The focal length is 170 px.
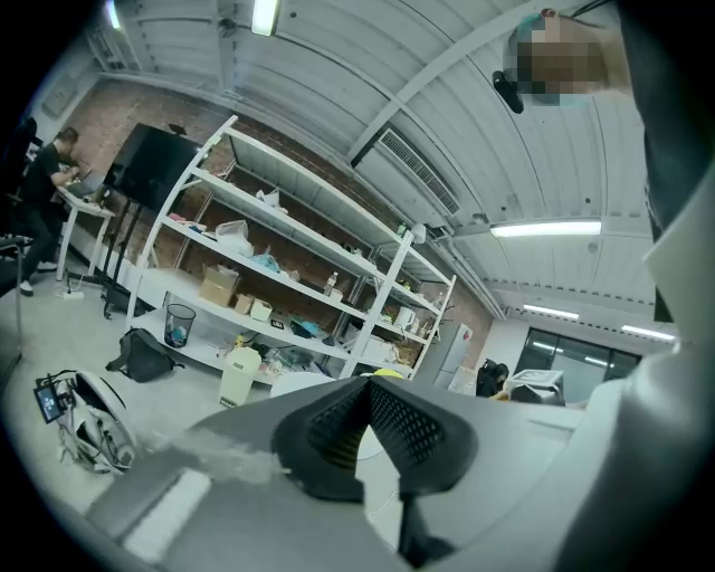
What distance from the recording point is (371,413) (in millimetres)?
100

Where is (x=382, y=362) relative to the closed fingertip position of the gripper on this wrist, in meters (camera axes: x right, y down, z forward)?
(0.216, 0.724, 1.592)

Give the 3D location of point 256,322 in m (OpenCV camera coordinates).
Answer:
(-0.812, 0.254, 1.170)

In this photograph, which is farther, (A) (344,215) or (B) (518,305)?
(B) (518,305)

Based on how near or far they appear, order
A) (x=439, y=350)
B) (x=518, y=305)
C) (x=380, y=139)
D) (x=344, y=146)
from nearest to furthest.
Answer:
1. (x=380, y=139)
2. (x=344, y=146)
3. (x=439, y=350)
4. (x=518, y=305)

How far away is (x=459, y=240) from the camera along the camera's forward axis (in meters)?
2.653

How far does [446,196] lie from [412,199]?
1.320ft

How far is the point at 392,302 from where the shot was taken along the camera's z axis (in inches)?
94.64

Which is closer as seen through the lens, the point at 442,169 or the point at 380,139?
the point at 380,139

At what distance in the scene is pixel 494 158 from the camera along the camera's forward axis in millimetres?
1124

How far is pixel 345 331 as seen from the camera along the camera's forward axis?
209.8 cm

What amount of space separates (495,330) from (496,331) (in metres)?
0.050

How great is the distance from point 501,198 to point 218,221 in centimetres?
311.2

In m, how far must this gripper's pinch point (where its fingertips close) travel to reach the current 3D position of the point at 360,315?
1.414

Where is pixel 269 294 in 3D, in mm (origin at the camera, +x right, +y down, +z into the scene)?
(-995, 54, 1699)

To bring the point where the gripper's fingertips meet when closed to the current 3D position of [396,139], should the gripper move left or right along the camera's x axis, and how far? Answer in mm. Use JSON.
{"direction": "right", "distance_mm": 325}

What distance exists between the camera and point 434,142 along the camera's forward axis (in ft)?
4.358

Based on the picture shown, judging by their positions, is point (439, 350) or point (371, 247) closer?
point (371, 247)

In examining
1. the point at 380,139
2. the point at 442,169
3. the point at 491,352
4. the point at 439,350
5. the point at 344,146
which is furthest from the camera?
the point at 491,352

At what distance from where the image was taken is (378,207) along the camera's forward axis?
7.078 feet

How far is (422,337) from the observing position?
2.003 m

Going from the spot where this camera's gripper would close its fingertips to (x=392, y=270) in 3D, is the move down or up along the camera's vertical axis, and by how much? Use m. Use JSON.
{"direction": "up", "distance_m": 0.234}

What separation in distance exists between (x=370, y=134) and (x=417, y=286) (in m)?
2.099

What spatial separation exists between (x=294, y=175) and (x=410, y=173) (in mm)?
1223

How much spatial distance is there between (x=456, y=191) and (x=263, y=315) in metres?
2.509

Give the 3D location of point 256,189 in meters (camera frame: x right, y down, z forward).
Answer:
(-1.118, -1.068, 1.471)

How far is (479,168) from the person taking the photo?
4.321ft
